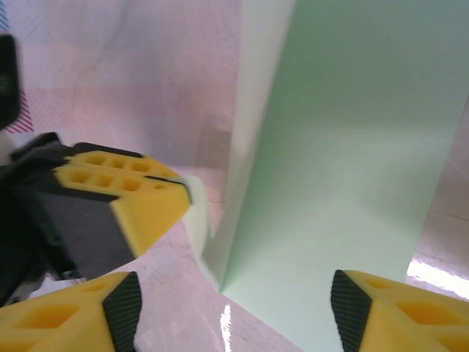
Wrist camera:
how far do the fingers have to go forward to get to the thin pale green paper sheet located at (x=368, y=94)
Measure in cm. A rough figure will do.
Only counting the approach direction, the thin pale green paper sheet located at (x=368, y=94) is forward of the fingertip plane by 4 centimeters.
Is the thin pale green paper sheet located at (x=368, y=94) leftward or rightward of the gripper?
To grasp the thin pale green paper sheet located at (x=368, y=94), the jaws have to slide right.
